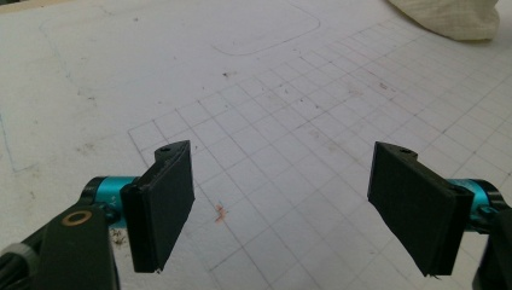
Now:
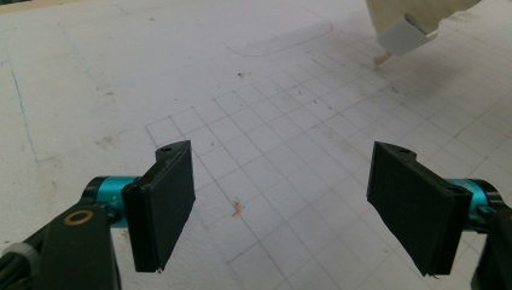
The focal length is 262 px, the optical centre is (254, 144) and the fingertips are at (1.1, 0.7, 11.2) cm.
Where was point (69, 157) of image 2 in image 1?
[48, 166]
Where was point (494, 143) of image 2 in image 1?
[482, 137]
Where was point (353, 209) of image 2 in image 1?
[339, 210]
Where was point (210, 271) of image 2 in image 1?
[192, 279]
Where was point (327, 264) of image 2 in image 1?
[312, 267]
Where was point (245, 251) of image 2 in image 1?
[228, 258]
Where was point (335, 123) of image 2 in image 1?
[321, 122]
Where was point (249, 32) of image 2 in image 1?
[235, 30]
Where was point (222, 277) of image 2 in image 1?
[204, 285]
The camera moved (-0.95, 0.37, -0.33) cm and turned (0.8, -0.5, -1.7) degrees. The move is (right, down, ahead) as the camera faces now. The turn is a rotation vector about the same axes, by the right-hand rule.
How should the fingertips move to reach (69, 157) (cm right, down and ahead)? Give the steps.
Match in image 1: (48, 166)
Lens distortion: small
Corrected for the turn = (48, 166) rotated by (-0.8, 0.5, 1.7) degrees = (51, 163)
Disparity in x = 51 − 69 = -18 px
Pixels from centre = 51 − 254 = -203 px
Depth = (focal length × move right − pixels from centre × move ahead) ÷ disparity = (262 × (-0.95) − (-203) × (-0.33)) ÷ (-18) = (-248.9 − 66.99) ÷ (-18) = -315.89 ÷ (-18) = 17.5 cm
Right of the camera ≈ -12.5 cm
Down from the camera ≈ 0.9 cm
Offset = (right, down, depth) − fingertips = (-12.5, 0.9, 17.5) − (1.1, 0.7, 11.2) = (-13.6, 0.2, 6.3) cm
Would the fingertips close on that exact spot? no
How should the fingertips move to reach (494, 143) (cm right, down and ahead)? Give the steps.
Match in image 1: (482, 137)
Lens distortion: small
Corrected for the turn = (482, 137) rotated by (-0.8, 0.5, 1.7) degrees = (486, 147)
Disparity in x = 486 − 494 = -8 px, too small to triangulate
Depth by eye ≈ 21.0 cm
Right of the camera ≈ 19.4 cm
Down from the camera ≈ -0.1 cm
Offset = (right, down, depth) − fingertips = (19.4, -0.1, 21.0) − (1.1, 0.7, 11.2) = (18.3, -0.8, 9.8) cm
Would the fingertips close on that exact spot? no
